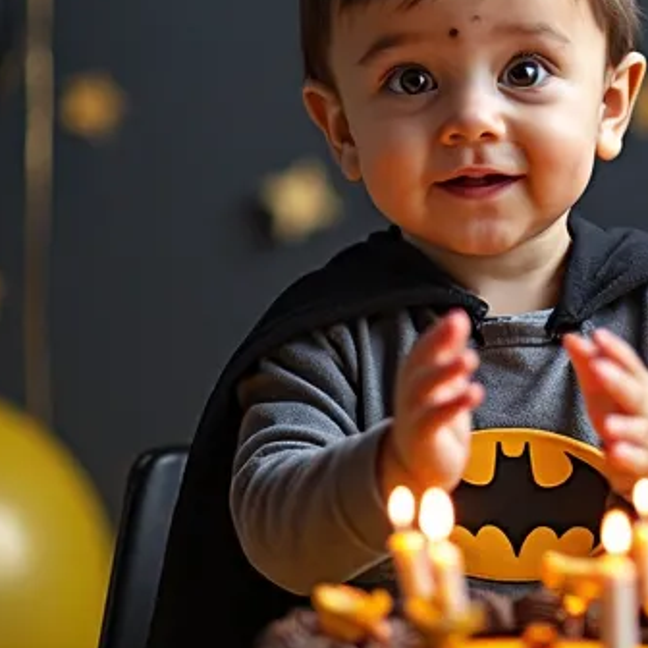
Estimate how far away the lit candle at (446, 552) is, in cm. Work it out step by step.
Edges: (430, 488), (454, 616)
True span: about 6.2 cm
Span in the image = sqrt((454 - 430)^2 + (616 - 488)^2) = 130 px
Focal length: about 2460 px
Distance from the camera = focal length * true span / span in the image = 2460 * 6.2 / 130 = 117.3 cm
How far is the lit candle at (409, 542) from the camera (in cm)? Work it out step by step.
Edges: (396, 488), (419, 597)
True span: about 5.3 cm
Span in the image = sqrt((419 - 396)^2 + (597 - 488)^2) = 111 px
Distance from the camera = focal length * true span / span in the image = 2460 * 5.3 / 111 = 117.5 cm
